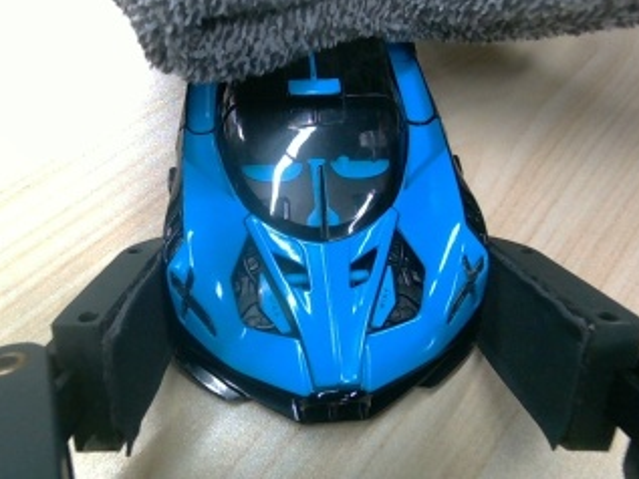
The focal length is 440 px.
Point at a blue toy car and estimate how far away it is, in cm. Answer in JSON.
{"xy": [325, 232], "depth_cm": 8.2}
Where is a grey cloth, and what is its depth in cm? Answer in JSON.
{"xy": [212, 37], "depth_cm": 8.7}
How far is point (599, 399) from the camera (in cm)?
6.3
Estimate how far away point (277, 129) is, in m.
0.090
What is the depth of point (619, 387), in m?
0.061
